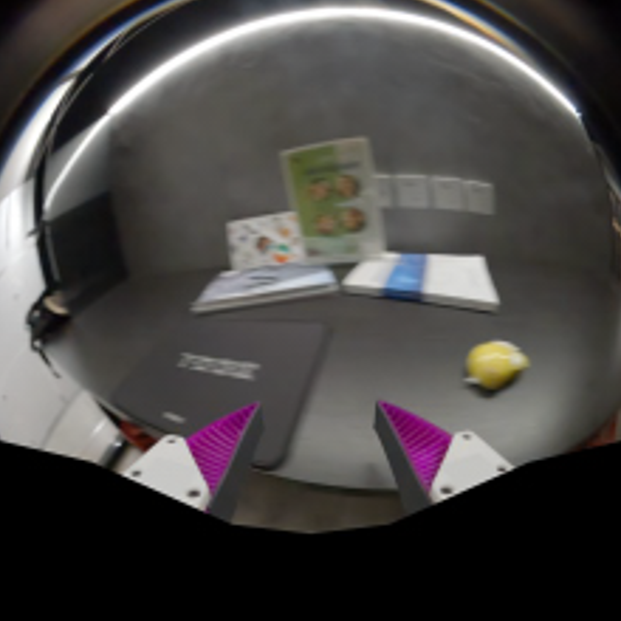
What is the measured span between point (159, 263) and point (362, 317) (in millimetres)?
865

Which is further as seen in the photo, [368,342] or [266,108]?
[266,108]

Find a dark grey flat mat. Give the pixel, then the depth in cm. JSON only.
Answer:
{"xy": [199, 376], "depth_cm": 30.5}

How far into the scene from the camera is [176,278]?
766mm

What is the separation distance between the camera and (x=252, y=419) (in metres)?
0.130

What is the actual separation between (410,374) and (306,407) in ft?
0.426

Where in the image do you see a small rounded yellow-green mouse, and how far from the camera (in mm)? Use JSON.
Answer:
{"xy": [498, 362], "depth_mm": 212}

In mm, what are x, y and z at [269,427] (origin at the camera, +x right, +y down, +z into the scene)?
(-41, 118, 227)

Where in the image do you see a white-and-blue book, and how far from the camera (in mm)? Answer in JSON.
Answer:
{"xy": [424, 278], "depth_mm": 456}

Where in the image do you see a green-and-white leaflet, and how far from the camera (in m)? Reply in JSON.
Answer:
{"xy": [331, 199], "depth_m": 0.553}

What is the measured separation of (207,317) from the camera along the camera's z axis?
0.470m

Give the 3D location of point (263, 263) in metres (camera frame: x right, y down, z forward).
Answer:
(-0.134, -0.134, 0.694)

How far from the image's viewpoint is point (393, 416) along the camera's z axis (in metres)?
0.129

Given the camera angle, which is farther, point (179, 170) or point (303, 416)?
point (179, 170)

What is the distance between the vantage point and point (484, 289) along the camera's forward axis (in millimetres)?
385

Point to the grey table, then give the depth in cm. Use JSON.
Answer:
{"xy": [419, 348], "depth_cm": 31.2}

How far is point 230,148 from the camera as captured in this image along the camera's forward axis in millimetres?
601

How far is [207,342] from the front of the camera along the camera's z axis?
0.380 meters

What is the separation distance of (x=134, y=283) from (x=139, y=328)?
526mm

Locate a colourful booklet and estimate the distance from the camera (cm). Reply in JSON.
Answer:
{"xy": [263, 244], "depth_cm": 68.3}

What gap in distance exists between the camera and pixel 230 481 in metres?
0.080

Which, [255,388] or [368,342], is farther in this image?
[368,342]

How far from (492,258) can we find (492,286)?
200 mm
